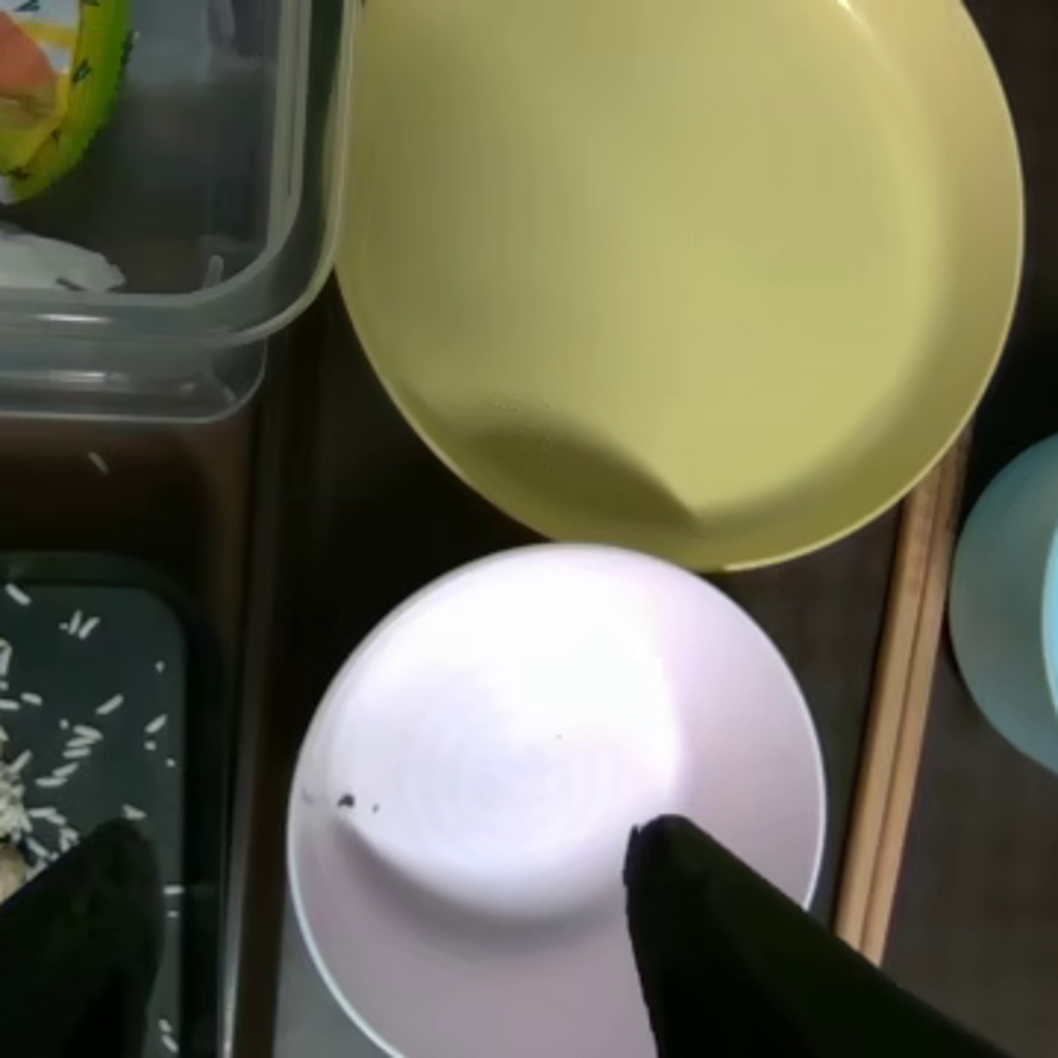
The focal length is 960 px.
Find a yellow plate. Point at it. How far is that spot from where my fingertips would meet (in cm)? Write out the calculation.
Where the fingertips would meet: pixel (377, 868), depth ≈ 9.5 cm
Yellow plate: pixel (683, 236), depth ≈ 25.4 cm
Ahead = object depth - fingertip depth = 25.4 - 9.5 = 15.9 cm
Right of the fingertips ≈ 8.0 cm
Down from the fingertips ≈ -11.2 cm
Distance = √(ahead² + right² + down²) = √(15.9² + 8.0² + (-11.2)²) = 21.0 cm
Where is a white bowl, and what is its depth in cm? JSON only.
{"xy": [565, 703], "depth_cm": 24.4}
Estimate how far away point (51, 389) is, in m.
0.223
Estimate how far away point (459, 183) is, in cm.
24.4
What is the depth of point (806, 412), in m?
0.259
